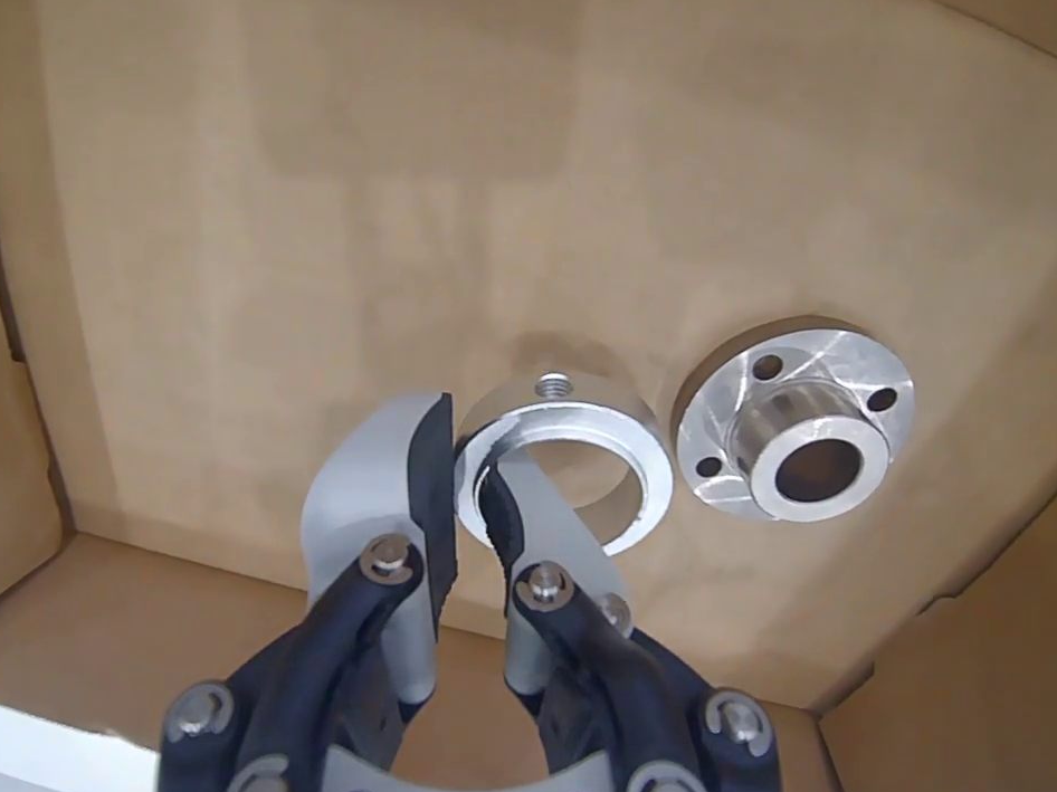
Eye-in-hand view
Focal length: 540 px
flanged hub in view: yes
